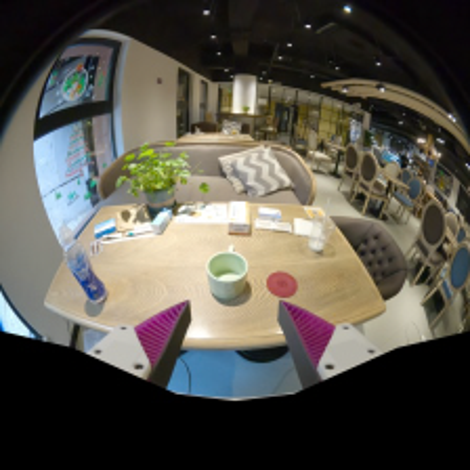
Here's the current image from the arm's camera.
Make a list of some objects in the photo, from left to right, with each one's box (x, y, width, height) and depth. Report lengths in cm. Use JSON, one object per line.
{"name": "gray sofa", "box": [99, 143, 218, 63], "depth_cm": 157.7}
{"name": "green potted plant", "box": [115, 143, 95, 71], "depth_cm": 60.6}
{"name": "light green mug", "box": [206, 245, 42, 55], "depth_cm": 50.1}
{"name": "white tissue box", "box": [229, 201, 23, 34], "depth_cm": 69.2}
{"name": "gray zigzag pillow", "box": [233, 149, 59, 48], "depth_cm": 139.8}
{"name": "red round coaster", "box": [266, 271, 32, 27], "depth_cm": 49.3}
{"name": "clear drinking glass", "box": [308, 216, 28, 36], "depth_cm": 54.7}
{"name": "gray tufted chair", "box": [332, 216, 75, 84], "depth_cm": 82.1}

